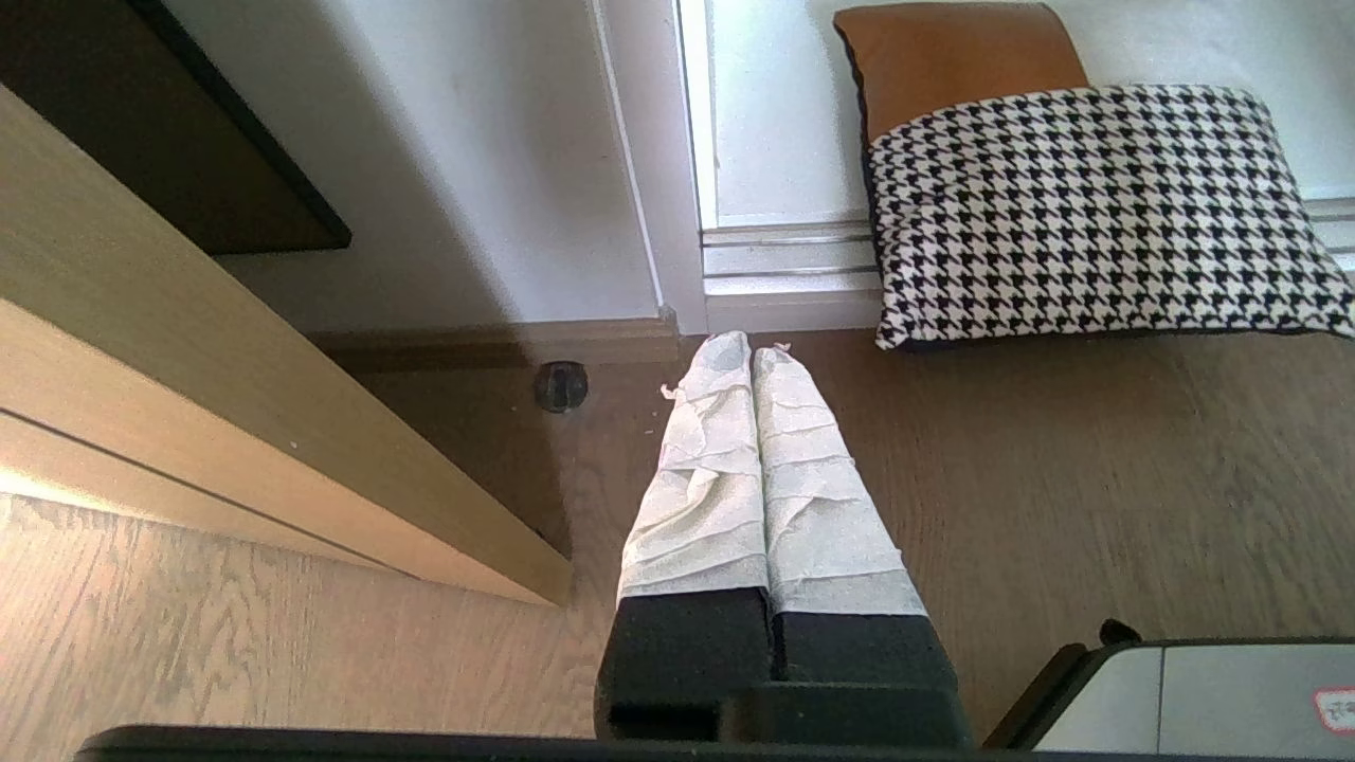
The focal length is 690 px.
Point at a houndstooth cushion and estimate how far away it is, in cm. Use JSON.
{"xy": [1088, 210], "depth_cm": 61.6}
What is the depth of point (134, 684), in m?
0.69
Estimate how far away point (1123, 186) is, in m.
0.62
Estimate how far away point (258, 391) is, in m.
0.25
